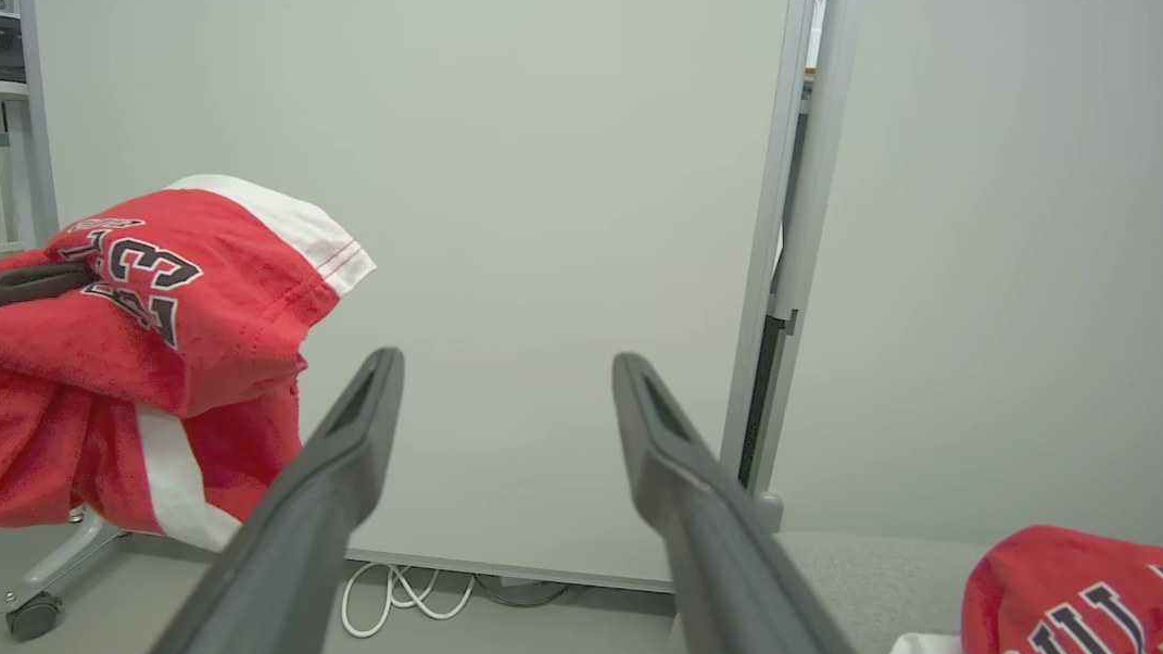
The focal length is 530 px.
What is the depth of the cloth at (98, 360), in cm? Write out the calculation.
Real size: about 12.3 cm
Opposite edges: (33, 523), (169, 187)
Size in pixels = sqrt((169 - 33)^2 + (523 - 187)^2) = 362 px
Depth = focal length * real size / size in pixels = 530 * 12.3 / 362 = 18.0 cm
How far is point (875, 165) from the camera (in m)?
0.613
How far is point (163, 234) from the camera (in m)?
0.174
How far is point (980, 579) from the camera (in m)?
0.297
